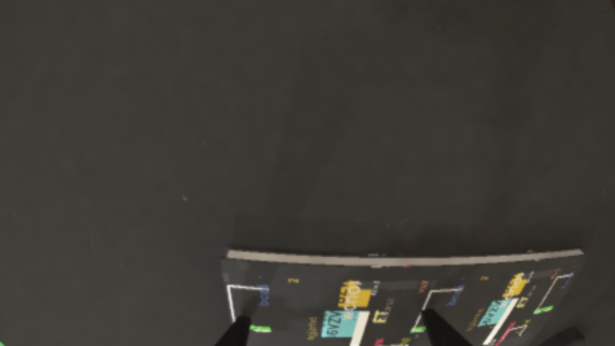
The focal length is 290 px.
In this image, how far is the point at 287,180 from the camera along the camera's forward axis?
111mm

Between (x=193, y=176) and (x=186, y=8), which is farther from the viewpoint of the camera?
(x=193, y=176)

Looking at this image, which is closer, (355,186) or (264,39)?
(264,39)

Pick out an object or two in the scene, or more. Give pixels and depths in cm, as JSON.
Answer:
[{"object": "book", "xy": [380, 313], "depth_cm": 12.7}]

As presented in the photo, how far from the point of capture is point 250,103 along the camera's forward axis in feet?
0.327

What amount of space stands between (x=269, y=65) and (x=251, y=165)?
0.124ft

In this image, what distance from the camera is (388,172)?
0.109m

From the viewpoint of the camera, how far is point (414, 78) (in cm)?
9.5

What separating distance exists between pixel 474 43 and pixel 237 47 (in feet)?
0.283

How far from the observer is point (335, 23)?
8.9 cm

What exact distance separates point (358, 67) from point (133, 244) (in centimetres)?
12.9

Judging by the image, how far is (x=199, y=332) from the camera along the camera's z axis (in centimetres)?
14.9

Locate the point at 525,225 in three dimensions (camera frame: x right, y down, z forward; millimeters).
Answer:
(112, 25, 119)

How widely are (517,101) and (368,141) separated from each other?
2.65 inches

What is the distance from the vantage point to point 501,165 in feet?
0.352

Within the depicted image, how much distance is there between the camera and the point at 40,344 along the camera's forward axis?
0.187m

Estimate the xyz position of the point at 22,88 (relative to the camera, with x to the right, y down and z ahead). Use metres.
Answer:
(-0.143, -0.045, 0.092)
